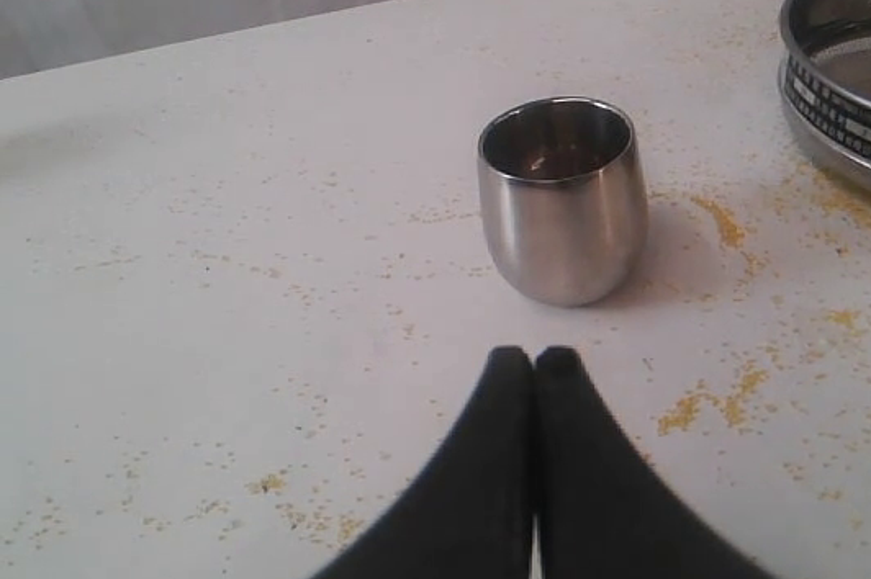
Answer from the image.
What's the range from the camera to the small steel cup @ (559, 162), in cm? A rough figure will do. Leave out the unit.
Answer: 37
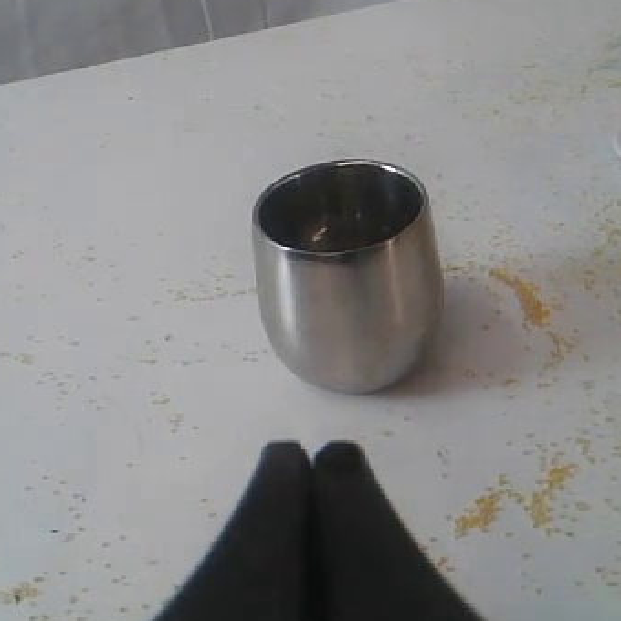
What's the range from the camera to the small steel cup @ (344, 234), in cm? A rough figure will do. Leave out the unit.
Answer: 37
